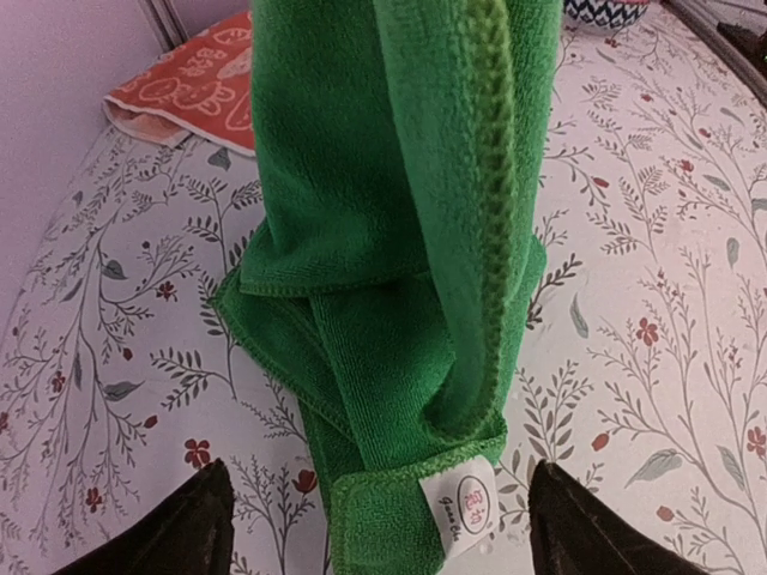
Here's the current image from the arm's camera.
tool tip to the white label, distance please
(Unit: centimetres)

It's 4.2 centimeters.

